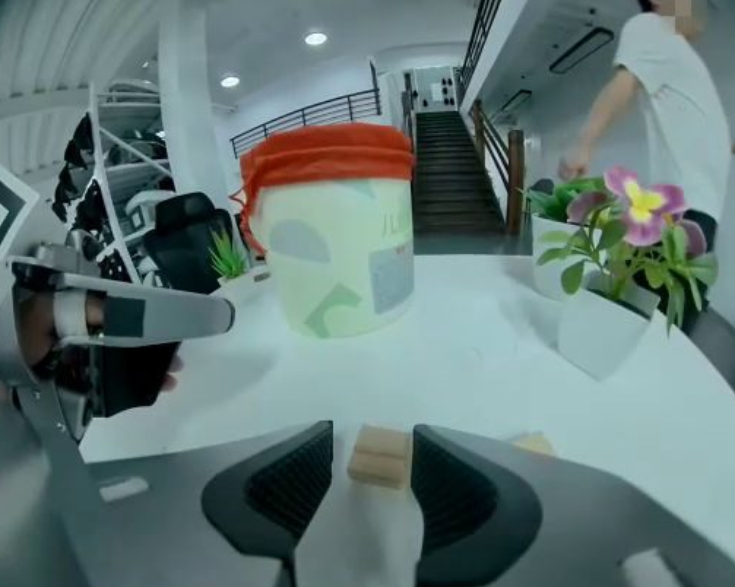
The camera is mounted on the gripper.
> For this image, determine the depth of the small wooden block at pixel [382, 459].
I'd say 3.7 inches.
